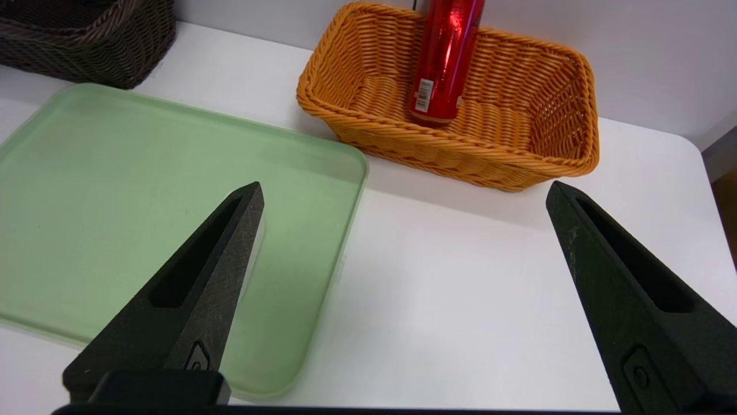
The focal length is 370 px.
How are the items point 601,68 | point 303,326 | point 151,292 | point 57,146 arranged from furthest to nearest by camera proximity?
point 601,68
point 57,146
point 303,326
point 151,292

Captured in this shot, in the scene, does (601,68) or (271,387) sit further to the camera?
(601,68)

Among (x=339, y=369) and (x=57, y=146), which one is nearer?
(x=339, y=369)

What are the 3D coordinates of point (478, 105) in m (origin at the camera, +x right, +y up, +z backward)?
(0.138, 0.135, -0.482)

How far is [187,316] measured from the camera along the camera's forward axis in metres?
0.07

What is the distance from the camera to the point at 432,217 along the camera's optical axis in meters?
0.40

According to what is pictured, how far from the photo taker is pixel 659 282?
81 millimetres

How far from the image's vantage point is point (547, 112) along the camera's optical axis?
448 millimetres

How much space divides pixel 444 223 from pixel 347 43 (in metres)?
0.24

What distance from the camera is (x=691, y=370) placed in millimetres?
62

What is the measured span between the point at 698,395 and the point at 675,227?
1.509 feet

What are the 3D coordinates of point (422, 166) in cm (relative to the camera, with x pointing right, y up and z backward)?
(5.8, 4.9, -42.4)

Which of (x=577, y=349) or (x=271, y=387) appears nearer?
(x=271, y=387)

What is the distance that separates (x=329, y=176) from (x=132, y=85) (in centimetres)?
28.3

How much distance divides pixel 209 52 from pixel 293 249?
0.34 m

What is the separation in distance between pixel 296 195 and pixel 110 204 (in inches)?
7.34

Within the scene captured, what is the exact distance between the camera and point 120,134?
1.393 ft

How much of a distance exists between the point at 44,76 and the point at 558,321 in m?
0.66

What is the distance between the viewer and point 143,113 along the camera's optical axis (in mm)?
445

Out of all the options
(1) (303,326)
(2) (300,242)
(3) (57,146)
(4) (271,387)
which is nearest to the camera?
(4) (271,387)

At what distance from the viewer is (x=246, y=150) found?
427 millimetres

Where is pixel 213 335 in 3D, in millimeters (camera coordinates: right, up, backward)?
(-34, -27, -81)

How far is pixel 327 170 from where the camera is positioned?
0.42m
